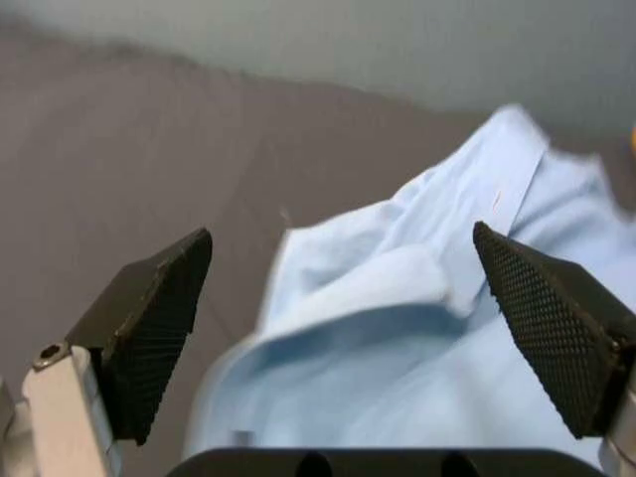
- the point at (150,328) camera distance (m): 0.083
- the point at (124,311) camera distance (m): 0.080
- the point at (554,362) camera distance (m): 0.085
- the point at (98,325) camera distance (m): 0.076
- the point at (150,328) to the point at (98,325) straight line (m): 0.011
